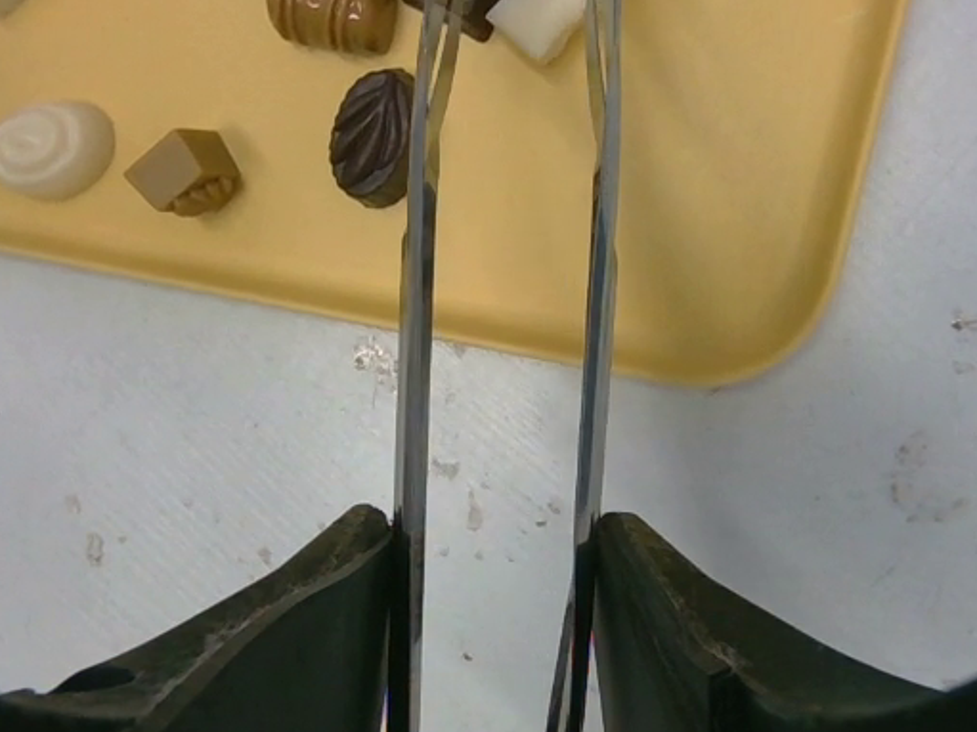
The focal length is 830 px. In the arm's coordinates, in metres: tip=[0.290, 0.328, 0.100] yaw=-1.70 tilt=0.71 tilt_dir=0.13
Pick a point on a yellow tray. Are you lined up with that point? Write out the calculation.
Yellow tray: pixel (759, 41)
Where the gripper would land if lowered vertically: (564, 428)
Error right in the picture: about 0.048 m
Error up in the picture: about 0.099 m
Picture right, in the arm's axes = (cos(yaw), sin(yaw)) = (cos(-1.70), sin(-1.70)) = (-0.129, -0.992)
Picture up, in the arm's axes = (-sin(yaw), cos(yaw)) = (0.992, -0.129)
Move = error right * picture right + error up * picture up = 0.048 * (-0.129, -0.992) + 0.099 * (0.992, -0.129) = (0.092, -0.060) m
New position = tip + move = (0.290, 0.328) + (0.092, -0.060) = (0.382, 0.268) m
Distance to move = sqrt(0.092^2 + (-0.060)^2) = 0.110 m
Lined up (within 0.02 m)? 0.110 >= 0.02, so no
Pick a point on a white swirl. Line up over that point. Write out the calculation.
White swirl: pixel (50, 151)
Where the gripper would land if lowered vertically: (564, 428)
Error right in the picture: about -0.145 m
Error up in the picture: about 0.077 m
Picture right, in the arm's axes = (cos(yaw), sin(yaw)) = (cos(-1.70), sin(-1.70)) = (-0.129, -0.992)
Picture up, in the arm's axes = (-sin(yaw), cos(yaw)) = (0.992, -0.129)
Move = error right * picture right + error up * picture up = -0.145 * (-0.129, -0.992) + 0.077 * (0.992, -0.129) = (0.095, 0.134) m
New position = tip + move = (0.290, 0.328) + (0.095, 0.134) = (0.385, 0.462) m
Distance to move = sqrt(0.095^2 + 0.134^2) = 0.164 m
Lined up before the move (within 0.02 m)? 0.164 >= 0.02, so no
